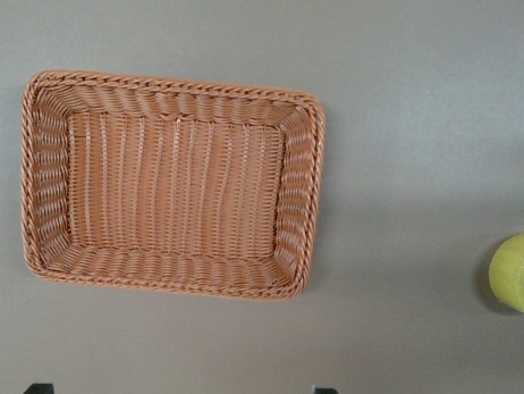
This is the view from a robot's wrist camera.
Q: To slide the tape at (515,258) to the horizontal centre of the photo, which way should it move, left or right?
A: left
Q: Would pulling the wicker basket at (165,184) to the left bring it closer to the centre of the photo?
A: no
